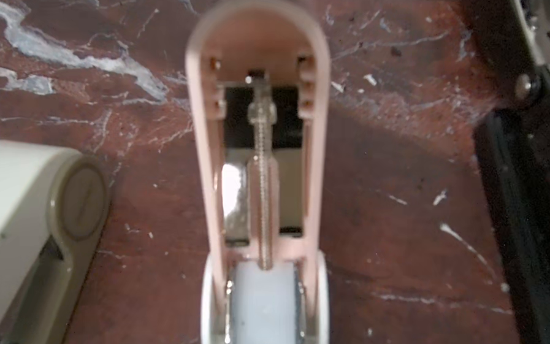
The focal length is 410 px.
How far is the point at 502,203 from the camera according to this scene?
11.5 centimetres

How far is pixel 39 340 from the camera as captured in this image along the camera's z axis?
0.105 metres

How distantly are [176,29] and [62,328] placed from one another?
110mm

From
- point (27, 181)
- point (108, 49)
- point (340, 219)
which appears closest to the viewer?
point (27, 181)

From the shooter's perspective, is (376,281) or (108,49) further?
(108,49)

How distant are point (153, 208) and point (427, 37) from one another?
11.0 centimetres

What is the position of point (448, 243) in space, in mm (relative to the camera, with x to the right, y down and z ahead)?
(48, 19, 117)

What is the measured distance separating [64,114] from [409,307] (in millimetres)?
132

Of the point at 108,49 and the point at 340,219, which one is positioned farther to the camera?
the point at 108,49

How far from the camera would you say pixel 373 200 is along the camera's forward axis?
125 mm

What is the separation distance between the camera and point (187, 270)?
0.119 metres

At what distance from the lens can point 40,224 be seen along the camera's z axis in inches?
4.04

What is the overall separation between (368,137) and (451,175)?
27mm

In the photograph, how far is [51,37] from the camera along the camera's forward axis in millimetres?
170

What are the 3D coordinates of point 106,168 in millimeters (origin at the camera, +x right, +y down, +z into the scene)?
(-57, -1, 138)

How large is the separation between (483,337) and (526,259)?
21mm

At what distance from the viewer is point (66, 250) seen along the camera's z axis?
110 millimetres

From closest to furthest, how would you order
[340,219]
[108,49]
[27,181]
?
[27,181], [340,219], [108,49]

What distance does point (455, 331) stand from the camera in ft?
0.347

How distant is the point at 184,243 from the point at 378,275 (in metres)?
0.057

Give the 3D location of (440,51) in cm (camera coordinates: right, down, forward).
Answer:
(5.7, -3.9, 14.9)

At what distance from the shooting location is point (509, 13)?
0.122 m
